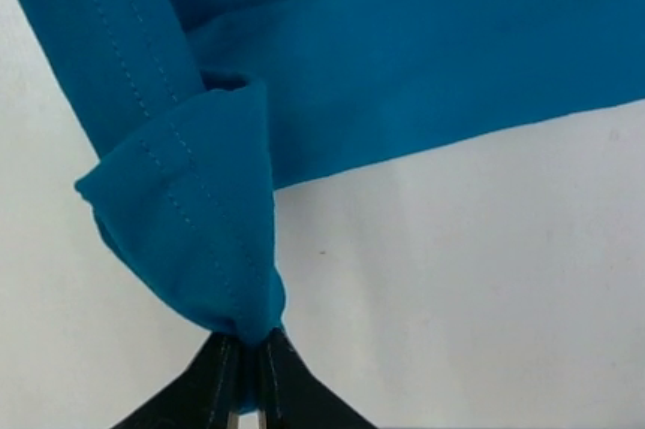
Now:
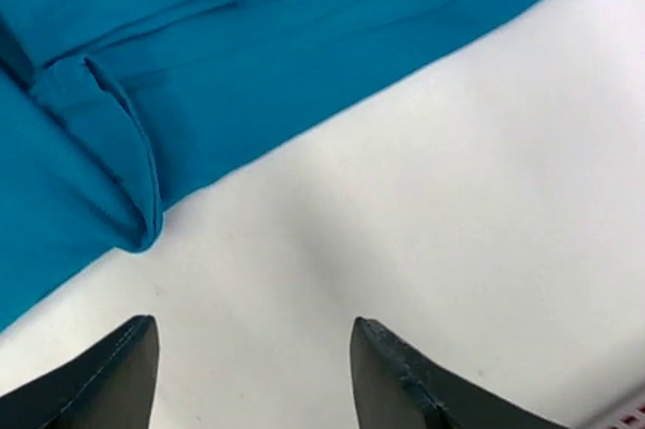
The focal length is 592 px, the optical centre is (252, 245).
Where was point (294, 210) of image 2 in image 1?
out of view
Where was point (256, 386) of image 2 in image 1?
[638, 253]
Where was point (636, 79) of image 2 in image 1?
out of view
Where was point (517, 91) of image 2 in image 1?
out of view
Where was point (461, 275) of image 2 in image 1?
out of view
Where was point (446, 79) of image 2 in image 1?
out of view
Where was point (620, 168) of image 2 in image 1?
out of view
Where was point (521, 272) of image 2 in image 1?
out of view
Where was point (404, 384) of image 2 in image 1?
on the gripper
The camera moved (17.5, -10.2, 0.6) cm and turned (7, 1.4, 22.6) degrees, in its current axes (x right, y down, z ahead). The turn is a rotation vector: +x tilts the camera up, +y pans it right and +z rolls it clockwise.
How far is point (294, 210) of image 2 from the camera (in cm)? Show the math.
Match in image 1: out of view, so can't triangulate
Depth ≈ 26.7 cm
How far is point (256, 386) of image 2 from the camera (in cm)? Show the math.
Match in image 1: (638, 253)
Lens distortion: small
Without the rotation = (638, 253) rotated by (-7, -1.4, -22.6) degrees = (604, 179)
Shift in x = 604 - 256 = 348 px
Pixels from centre = 604 - 252 = 352 px
Depth = (focal length · move right - pixels from centre · move ahead) / shift = (592 · 17.5 - 352 · 0.6) / 348 = (10360 - 211.2) / 348 = 10148.8 / 348 = 29.2 cm
